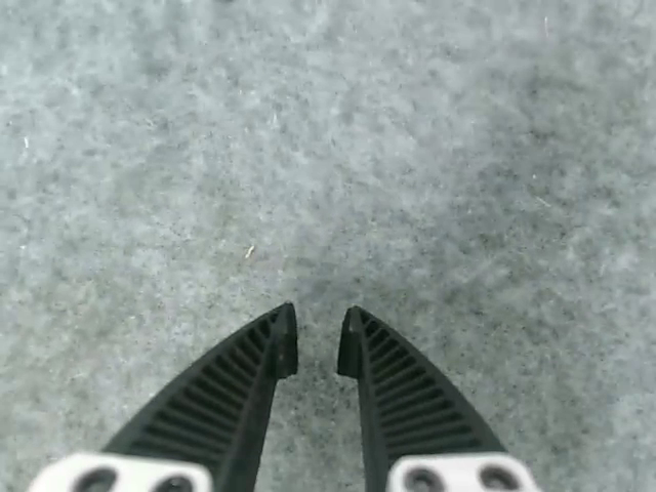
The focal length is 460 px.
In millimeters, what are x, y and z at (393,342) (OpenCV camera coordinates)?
(13, 23, 109)

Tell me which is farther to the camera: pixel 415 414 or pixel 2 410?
pixel 2 410

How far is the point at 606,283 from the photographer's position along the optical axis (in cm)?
13.9

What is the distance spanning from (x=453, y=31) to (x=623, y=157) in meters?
0.065

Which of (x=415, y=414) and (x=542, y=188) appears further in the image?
(x=542, y=188)

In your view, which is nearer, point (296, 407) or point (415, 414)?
point (415, 414)

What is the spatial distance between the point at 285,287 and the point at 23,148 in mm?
89

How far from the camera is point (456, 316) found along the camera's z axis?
137 millimetres

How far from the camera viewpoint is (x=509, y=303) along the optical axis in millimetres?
138

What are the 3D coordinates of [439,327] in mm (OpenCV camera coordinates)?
(30, 24, 136)

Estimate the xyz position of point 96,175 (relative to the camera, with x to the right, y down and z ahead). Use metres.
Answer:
(-0.072, -0.021, 0.138)

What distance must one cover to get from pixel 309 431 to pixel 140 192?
85 mm

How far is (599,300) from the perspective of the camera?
0.455ft

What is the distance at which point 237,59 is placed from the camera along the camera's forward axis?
142mm

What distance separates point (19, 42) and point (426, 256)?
14.0 centimetres

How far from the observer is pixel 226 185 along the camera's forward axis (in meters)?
0.139

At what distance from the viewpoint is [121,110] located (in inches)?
5.51

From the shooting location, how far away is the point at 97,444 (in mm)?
132

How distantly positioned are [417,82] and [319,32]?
0.034 meters

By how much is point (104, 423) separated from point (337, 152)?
10.4 centimetres

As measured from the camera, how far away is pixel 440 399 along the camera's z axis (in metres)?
0.089
